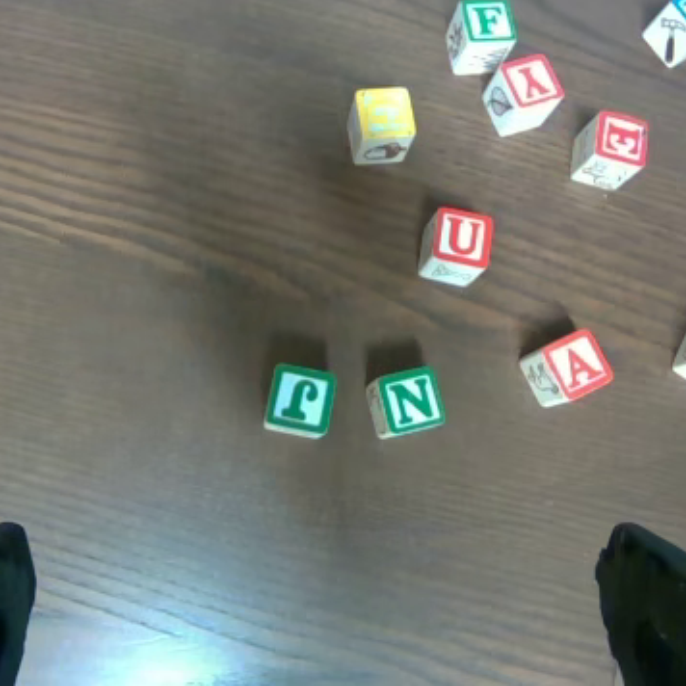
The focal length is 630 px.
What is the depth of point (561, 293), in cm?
36.4
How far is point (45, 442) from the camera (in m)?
0.32
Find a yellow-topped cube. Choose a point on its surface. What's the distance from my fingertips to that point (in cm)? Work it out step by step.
Where the fingertips would meet: at (303, 562), depth ≈ 9.5 cm
Yellow-topped cube: at (380, 124), depth ≈ 34.6 cm
Forward = object depth − fingertip depth = 34.6 − 9.5 = 25.1 cm
Right of the fingertips ≈ 4.0 cm
Down from the fingertips ≈ -15.3 cm
Straight-line distance = √(forward² + right² + down²) = √(25.1² + 4.0² + (-15.3)²) = 29.7 cm
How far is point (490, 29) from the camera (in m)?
0.37
